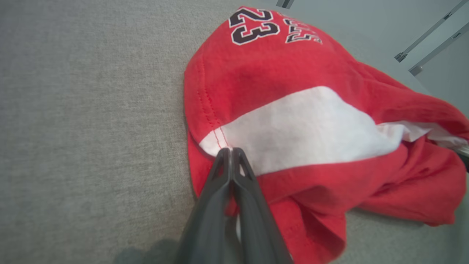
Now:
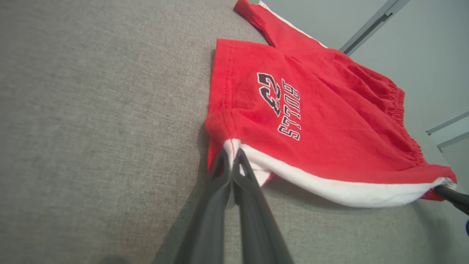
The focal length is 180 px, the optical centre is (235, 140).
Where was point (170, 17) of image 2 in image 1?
out of view
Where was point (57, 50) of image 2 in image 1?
out of view
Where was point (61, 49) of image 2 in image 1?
out of view
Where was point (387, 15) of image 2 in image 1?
out of view
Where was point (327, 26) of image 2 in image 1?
out of view
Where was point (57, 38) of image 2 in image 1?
out of view
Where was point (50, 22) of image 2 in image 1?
out of view
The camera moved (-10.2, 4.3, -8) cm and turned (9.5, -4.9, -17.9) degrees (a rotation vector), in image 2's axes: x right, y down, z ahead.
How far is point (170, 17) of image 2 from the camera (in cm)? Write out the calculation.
Same point in image 1: out of view, so can't triangulate
Estimated depth: about 16.8 cm
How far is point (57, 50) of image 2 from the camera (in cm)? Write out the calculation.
Same point in image 1: out of view, so can't triangulate
Estimated depth: about 10.4 cm
